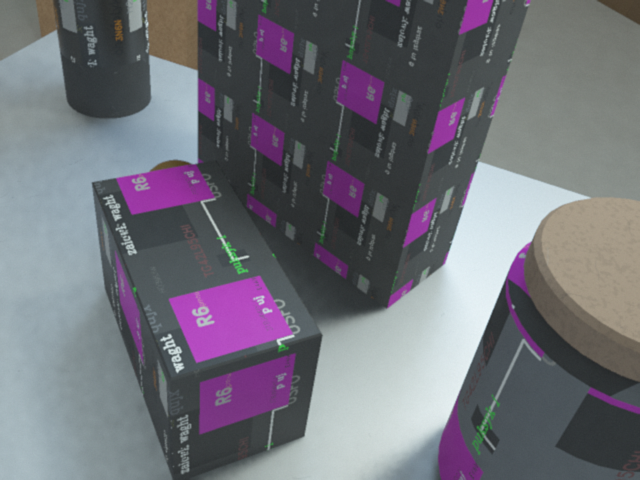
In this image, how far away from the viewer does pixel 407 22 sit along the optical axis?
0.970ft

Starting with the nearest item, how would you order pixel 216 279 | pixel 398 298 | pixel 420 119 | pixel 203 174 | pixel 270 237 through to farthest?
pixel 216 279
pixel 420 119
pixel 203 174
pixel 398 298
pixel 270 237

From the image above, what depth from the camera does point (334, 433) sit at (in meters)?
0.33

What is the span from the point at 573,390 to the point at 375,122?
161 millimetres

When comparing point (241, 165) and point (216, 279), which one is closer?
point (216, 279)

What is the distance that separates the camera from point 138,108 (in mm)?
504

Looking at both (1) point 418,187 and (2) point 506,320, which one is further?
(1) point 418,187

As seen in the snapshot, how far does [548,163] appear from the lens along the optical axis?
2.25 meters

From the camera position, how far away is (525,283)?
24.0cm

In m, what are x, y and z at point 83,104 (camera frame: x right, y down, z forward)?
(-0.165, -0.094, 0.490)

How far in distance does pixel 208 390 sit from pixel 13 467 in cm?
10.0

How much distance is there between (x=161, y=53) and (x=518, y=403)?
2176mm

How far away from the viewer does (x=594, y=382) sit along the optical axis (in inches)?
8.48

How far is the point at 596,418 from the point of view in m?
0.22

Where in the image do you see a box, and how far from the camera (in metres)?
[205,317], 0.273 metres

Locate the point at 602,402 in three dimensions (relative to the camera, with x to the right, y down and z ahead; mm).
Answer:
(87, 50, 216)

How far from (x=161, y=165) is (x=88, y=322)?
0.10 meters

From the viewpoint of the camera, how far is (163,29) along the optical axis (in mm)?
2181
